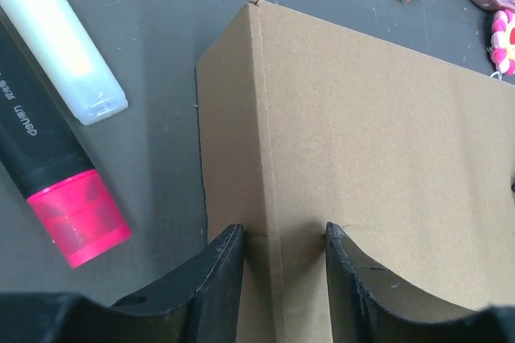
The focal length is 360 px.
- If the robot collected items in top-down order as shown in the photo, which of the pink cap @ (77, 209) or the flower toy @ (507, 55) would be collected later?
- the pink cap
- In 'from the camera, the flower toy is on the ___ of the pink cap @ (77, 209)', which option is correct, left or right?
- right
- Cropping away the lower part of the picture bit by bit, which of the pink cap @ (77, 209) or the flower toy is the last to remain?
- the flower toy
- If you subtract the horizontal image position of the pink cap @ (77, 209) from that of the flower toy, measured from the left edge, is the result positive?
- yes
